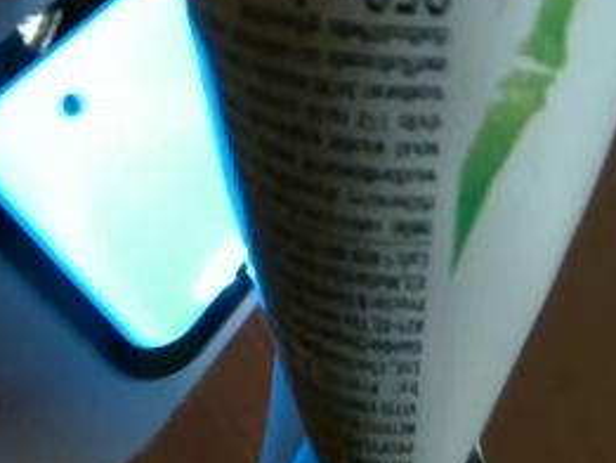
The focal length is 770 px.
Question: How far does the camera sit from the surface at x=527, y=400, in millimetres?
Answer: 315 mm.

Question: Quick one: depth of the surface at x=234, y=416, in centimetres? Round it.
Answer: 27 cm.

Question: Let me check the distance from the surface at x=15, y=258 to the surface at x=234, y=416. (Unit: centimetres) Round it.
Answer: 16 cm.

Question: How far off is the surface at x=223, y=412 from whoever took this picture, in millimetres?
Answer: 265 mm.

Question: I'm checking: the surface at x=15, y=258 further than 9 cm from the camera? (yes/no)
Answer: Yes.

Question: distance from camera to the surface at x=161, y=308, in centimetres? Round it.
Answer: 14 cm.

